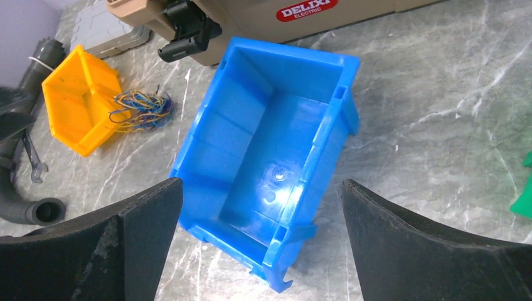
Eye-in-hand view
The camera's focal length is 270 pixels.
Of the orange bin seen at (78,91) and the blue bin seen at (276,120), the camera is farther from the orange bin.
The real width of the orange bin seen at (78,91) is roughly 6.8 in.
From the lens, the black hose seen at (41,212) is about 20.4 in away.
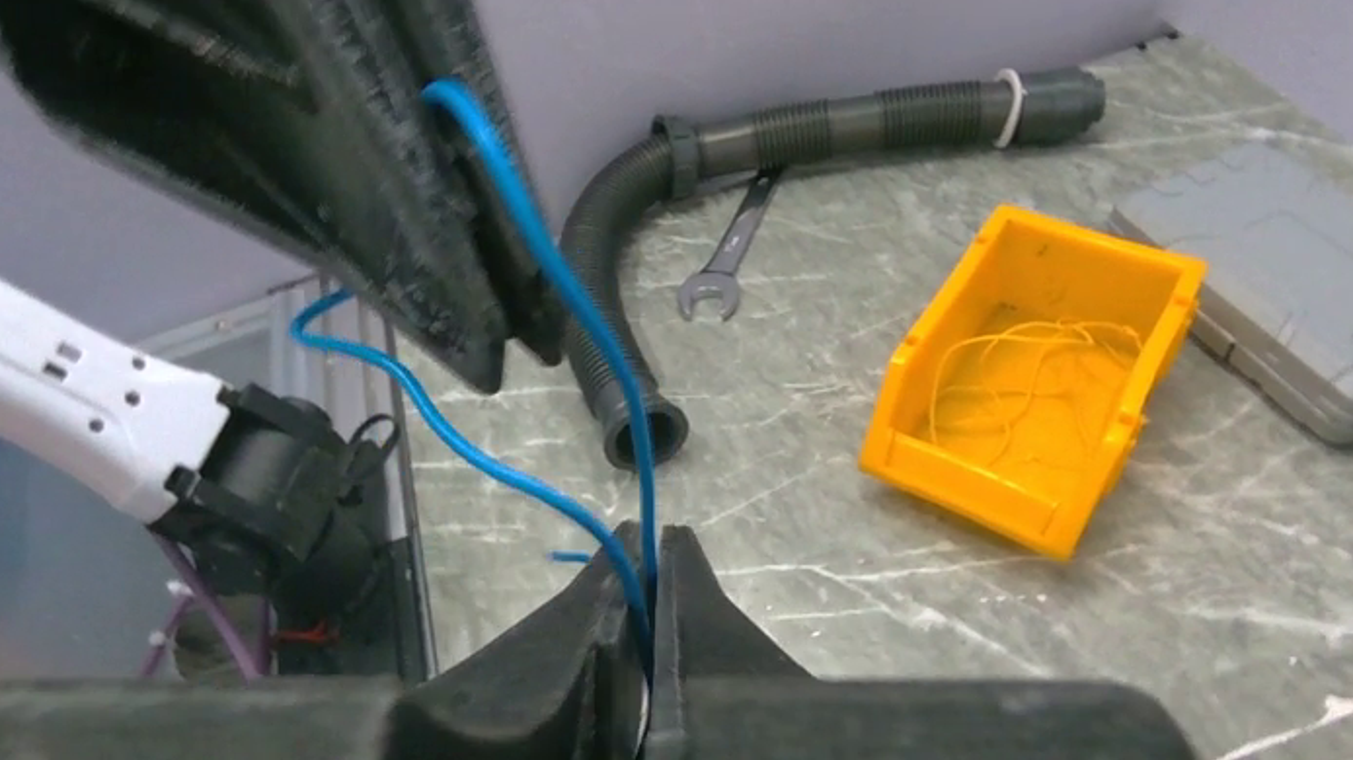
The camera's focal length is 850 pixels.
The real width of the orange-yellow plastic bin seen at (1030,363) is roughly 4.8 in.
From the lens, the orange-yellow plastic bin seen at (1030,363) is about 20.8 in away.
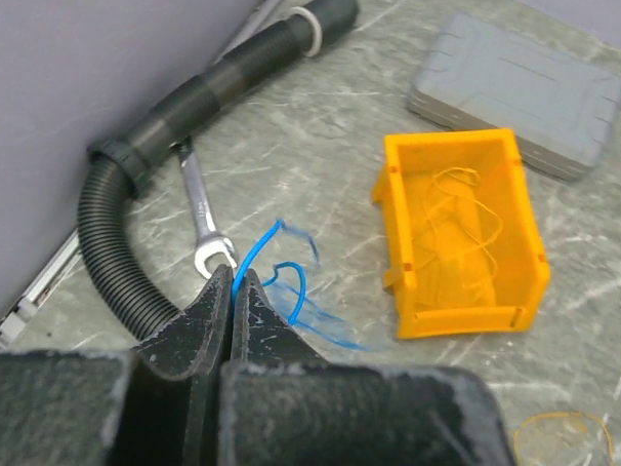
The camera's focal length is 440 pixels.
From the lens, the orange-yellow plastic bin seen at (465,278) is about 17.3 in away.
